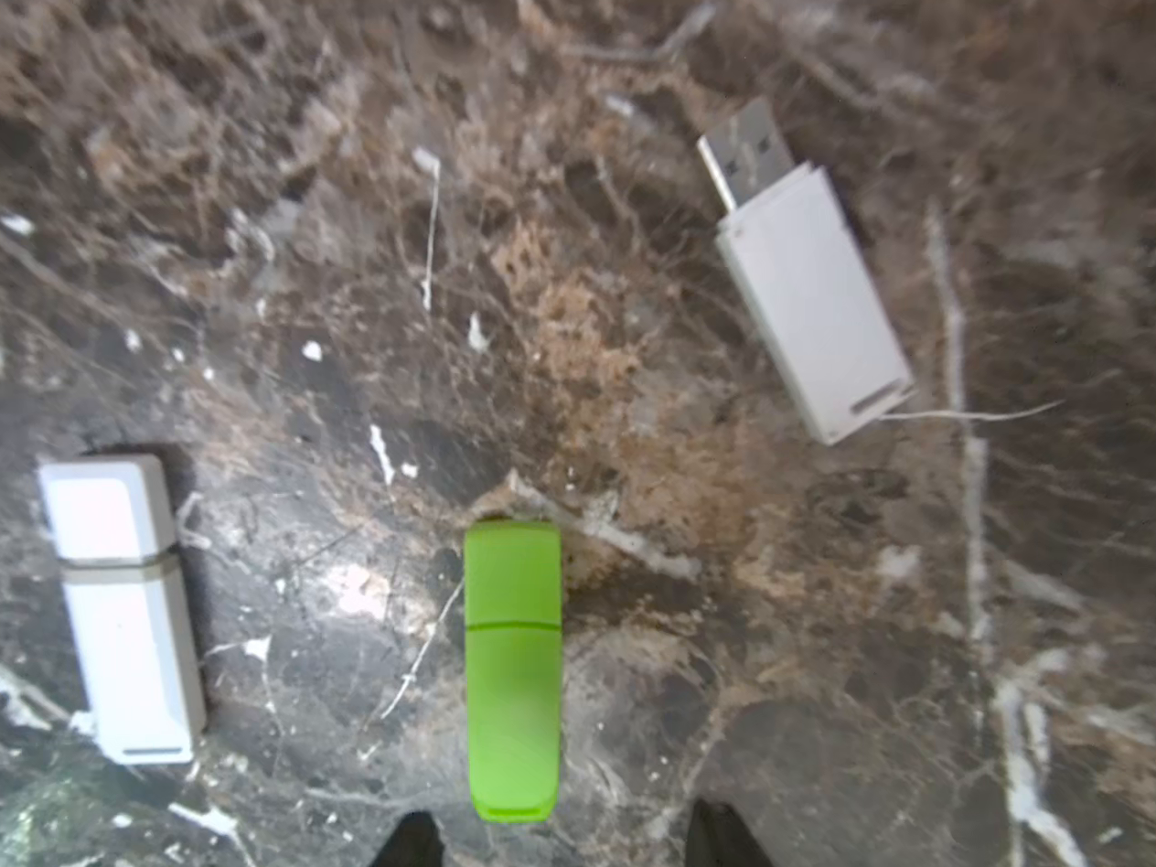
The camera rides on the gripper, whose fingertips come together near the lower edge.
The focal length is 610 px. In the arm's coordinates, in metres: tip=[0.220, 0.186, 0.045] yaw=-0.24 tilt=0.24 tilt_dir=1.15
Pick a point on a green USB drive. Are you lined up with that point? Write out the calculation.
Green USB drive: pixel (513, 667)
Going straight down, the gripper lands at: (564, 732)
Gap right in the image: about -0.010 m
Gap up in the image: about 0.014 m
Image right, in the arm's axes = (cos(yaw), sin(yaw)) = (cos(-0.24), sin(-0.24)) = (0.971, -0.238)
Image up, in the arm's axes = (-sin(yaw), cos(yaw)) = (0.238, 0.971)
Move = gap right * image right + gap up * image up = -0.010 * (0.971, -0.238) + 0.014 * (0.238, 0.971) = (-0.006, 0.016) m
New position = tip + move = (0.220, 0.186) + (-0.006, 0.016) = (0.214, 0.202) m
Distance to move = sqrt((-0.006)^2 + 0.016^2) = 0.017 m
Lined up (within 0.02 m)? 0.017 < 0.02, so yes
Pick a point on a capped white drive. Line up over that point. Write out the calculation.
Capped white drive: pixel (124, 609)
Going straight down, the gripper lands at: (564, 732)
Gap right in the image: about -0.080 m
Gap up in the image: about 0.026 m
Image right, in the arm's axes = (cos(yaw), sin(yaw)) = (cos(-0.24), sin(-0.24)) = (0.971, -0.238)
Image up, in the arm's axes = (-sin(yaw), cos(yaw)) = (0.238, 0.971)
Move = gap right * image right + gap up * image up = -0.080 * (0.971, -0.238) + 0.026 * (0.238, 0.971) = (-0.071, 0.044) m
New position = tip + move = (0.220, 0.186) + (-0.071, 0.044) = (0.149, 0.230) m
Distance to move = sqrt((-0.071)^2 + 0.044^2) = 0.084 m
Lined up already (within 0.02 m)? 0.084 >= 0.02, so no
